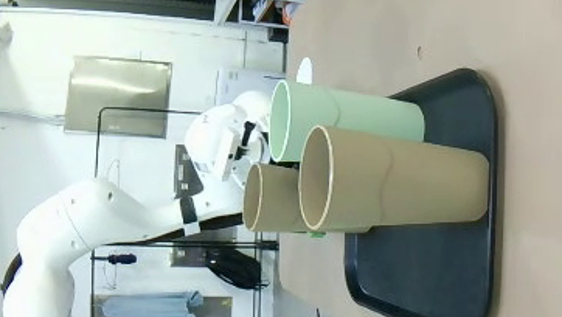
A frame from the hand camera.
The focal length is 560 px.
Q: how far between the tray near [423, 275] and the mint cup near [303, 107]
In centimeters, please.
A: Roughly 22.1 centimeters.
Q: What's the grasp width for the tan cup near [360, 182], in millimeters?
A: Roughly 69 millimeters.
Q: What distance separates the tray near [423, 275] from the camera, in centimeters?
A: Roughly 60.6 centimeters.
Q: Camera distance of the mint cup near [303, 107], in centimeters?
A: Roughly 54.6 centimeters.
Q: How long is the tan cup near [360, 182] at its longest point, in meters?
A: Roughly 0.168 meters.
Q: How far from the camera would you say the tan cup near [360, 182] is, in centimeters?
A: Roughly 43.2 centimeters.
